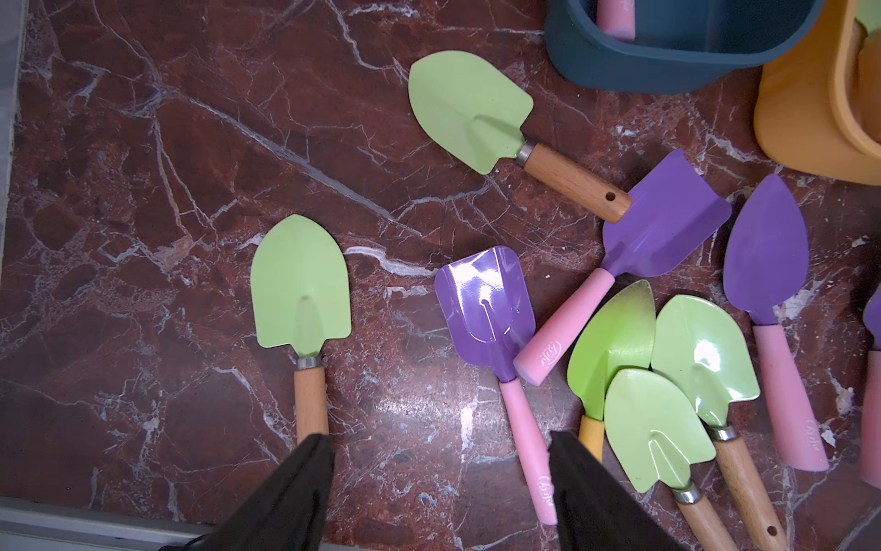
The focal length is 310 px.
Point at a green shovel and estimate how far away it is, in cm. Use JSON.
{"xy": [298, 267], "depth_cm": 24.6}
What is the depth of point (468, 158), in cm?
24.3
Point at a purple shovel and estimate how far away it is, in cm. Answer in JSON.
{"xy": [766, 255], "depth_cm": 25.5}
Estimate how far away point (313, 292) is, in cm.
24.9
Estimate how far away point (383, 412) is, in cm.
25.9
